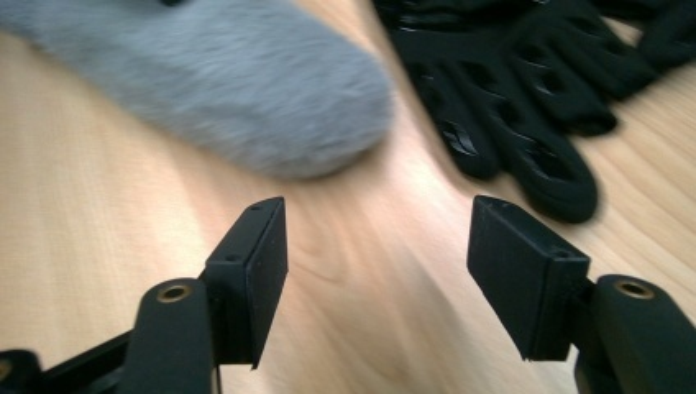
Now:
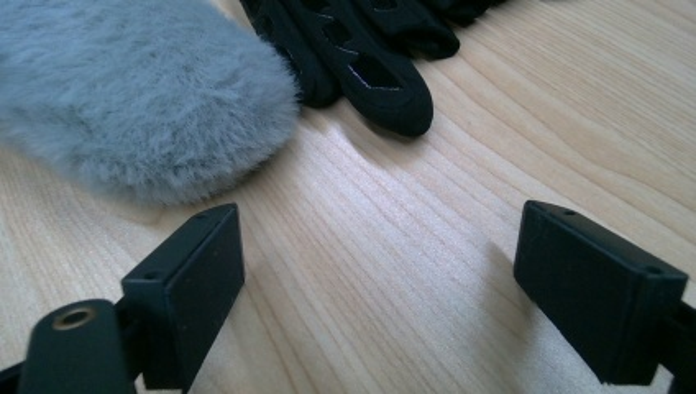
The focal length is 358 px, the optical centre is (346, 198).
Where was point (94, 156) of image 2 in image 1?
moved
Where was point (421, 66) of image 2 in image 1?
[578, 144]
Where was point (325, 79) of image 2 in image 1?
[495, 159]
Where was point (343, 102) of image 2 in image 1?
[503, 177]
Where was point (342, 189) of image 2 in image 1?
hidden
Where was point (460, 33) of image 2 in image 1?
[615, 108]
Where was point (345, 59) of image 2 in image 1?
[522, 146]
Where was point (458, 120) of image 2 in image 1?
[620, 207]
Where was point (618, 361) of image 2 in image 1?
on the gripper
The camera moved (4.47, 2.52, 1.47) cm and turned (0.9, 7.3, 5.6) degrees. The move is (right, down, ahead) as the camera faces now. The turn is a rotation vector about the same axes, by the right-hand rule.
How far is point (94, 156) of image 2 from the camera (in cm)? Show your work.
In image 1: it moved, so can't triangulate
Depth by eye ~ 9.8 cm
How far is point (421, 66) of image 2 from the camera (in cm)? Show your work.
In image 1: (578, 144)
Lens distortion: small
Without the rotation = (578, 144) rotated by (-0.9, -7.3, -5.6) degrees = (512, 135)
Shift in x = 512 - 421 = 91 px
Pixels from centre = 512 - 346 = 166 px
Depth = (focal length * move right - pixels from centre * move ahead) / shift = (358 * 4.47 - 166 * 1.47) / 91 = (1600.26 - 244.02) / 91 = 1356.24 / 91 = 14.9 cm
